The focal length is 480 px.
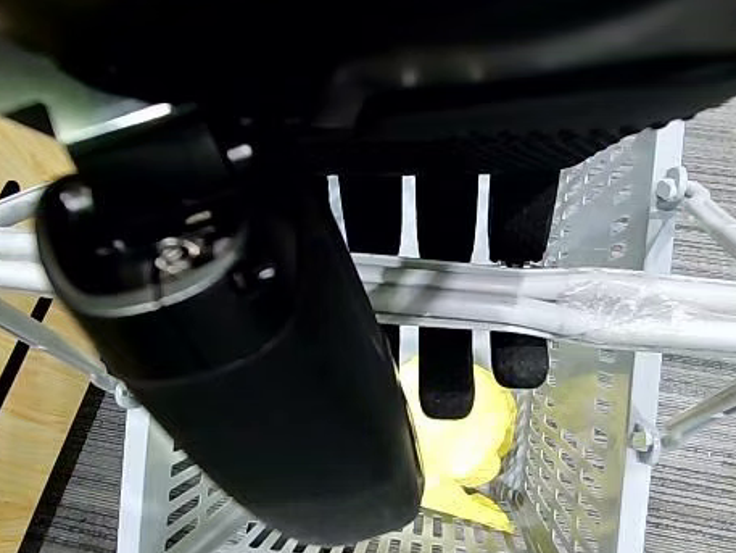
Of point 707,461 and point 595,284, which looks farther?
point 707,461

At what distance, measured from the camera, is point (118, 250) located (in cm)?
5.9

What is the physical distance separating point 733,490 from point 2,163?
84.6 centimetres

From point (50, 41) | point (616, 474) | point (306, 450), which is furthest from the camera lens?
point (616, 474)

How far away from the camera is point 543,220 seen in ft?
0.35

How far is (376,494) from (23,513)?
63.2cm

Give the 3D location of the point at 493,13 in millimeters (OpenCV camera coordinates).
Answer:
(12, -24, 46)

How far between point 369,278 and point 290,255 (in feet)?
0.15

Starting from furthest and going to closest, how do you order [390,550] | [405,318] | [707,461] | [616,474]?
[707,461] → [390,550] → [616,474] → [405,318]

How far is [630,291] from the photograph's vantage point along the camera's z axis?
0.312ft

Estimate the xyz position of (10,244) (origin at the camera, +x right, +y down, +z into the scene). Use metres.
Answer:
(-0.091, -0.008, 0.136)

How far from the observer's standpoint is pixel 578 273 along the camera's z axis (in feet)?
0.32

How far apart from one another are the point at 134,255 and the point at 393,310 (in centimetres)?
5.6

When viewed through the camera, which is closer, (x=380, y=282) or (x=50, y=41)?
(x=50, y=41)

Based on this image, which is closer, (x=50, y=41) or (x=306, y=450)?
(x=50, y=41)

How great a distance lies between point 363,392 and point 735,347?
7.8 cm

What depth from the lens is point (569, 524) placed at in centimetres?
27.9

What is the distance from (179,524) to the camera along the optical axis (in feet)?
0.97

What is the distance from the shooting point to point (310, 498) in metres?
0.09

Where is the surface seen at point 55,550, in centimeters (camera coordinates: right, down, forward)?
(-37.8, 33.4, 59.9)

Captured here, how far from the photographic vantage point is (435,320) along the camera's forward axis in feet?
0.34

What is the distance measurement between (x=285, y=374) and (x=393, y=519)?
57 millimetres

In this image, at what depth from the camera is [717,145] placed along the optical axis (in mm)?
740
